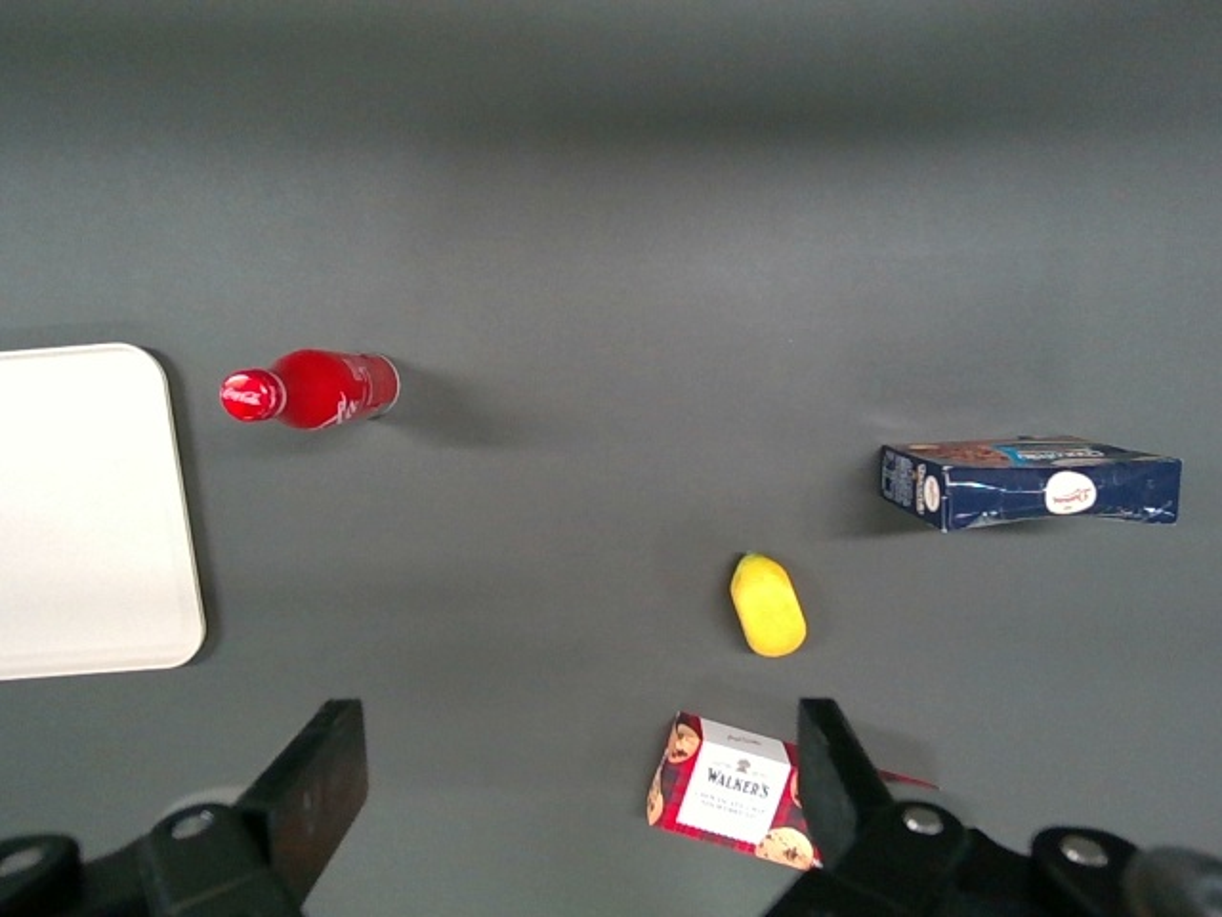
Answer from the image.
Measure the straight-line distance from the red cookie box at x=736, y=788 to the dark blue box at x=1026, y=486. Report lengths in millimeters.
312 millimeters or so.
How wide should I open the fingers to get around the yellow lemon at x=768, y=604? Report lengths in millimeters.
Something like 47 millimeters.
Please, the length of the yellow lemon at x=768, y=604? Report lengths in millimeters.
It measures roughly 80 millimeters.
